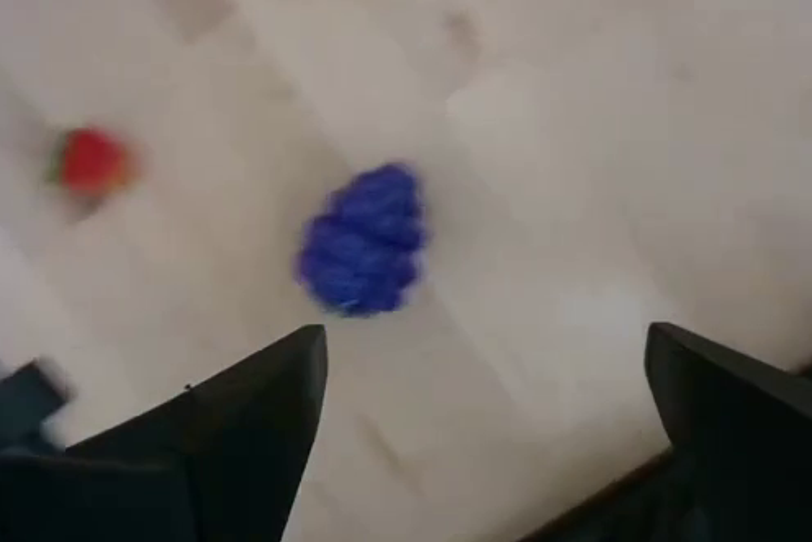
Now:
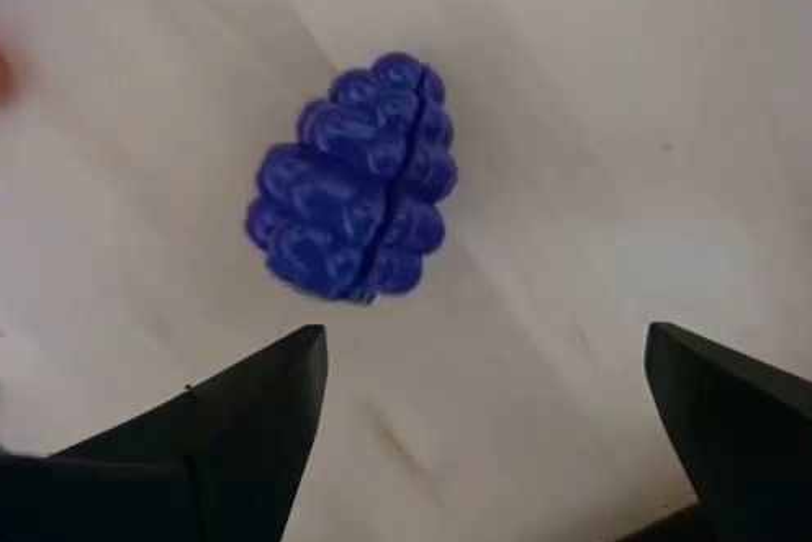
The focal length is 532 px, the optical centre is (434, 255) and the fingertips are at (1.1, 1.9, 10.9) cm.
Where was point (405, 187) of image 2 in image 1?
[395, 243]
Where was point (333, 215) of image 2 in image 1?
[350, 259]
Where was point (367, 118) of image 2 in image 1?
[373, 201]
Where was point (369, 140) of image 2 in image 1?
[374, 213]
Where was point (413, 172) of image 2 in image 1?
[401, 234]
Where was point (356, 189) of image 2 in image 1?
[365, 243]
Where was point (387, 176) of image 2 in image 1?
[384, 236]
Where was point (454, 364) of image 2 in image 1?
[425, 376]
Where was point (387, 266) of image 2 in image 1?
[382, 291]
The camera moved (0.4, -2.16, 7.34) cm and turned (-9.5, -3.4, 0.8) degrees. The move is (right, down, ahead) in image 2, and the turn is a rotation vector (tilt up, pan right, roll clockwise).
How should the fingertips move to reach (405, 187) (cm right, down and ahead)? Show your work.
Same point in image 1: (395, 243)
Lens distortion: small
Without the rotation = (395, 243) rotated by (9.5, 3.4, -0.8) degrees = (426, 154)
Shift in y = 154 - 187 = -33 px
Pixels from centre = 154 - 255 = -101 px
Depth = (focal length * move down - pixels from centre * move ahead) / shift = (532 * (-2.16) - (-101) * 7.34) / (-33) = (-1149.12 - (-741.34)) / (-33) = -407.78 / (-33) = 12.4 cm
Right of the camera = (x - centre x) * depth / focal length = (405 - 434) * 12.4 / 532 = -0.7 cm
Down from the camera = (y - centre y) * depth / focal length = (187 - 255) * 12.4 / 532 = -1.6 cm
Offset = (right, down, depth) - fingertips = (-0.7, -1.6, 12.4) - (1.1, 1.9, 10.9) = (-1.8, -3.5, 1.5) cm
Between the fingers? no
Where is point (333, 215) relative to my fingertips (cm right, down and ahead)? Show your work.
Same point in image 1: (350, 259)
Lens distortion: small
Without the rotation = (350, 259) rotated by (9.5, 3.4, -0.8) degrees = (381, 171)
Shift in x = 381 - 333 = 48 px
Pixels from centre = 381 - 434 = -53 px
Depth = (focal length * move right - pixels from centre * move ahead) / shift = (532 * 0.4 - (-53) * 7.34) / 48 = (212.8 - (-389.02)) / 48 = 601.82 / 48 = 12.5 cm
Right of the camera = (x - centre x) * depth / focal length = (333 - 434) * 12.5 / 532 = -2.4 cm
Down from the camera = (y - centre y) * depth / focal length = (215 - 255) * 12.5 / 532 = -0.9 cm
Offset = (right, down, depth) - fingertips = (-2.4, -0.9, 12.5) - (1.1, 1.9, 10.9) = (-3.5, -2.8, 1.6) cm
Between the fingers? no
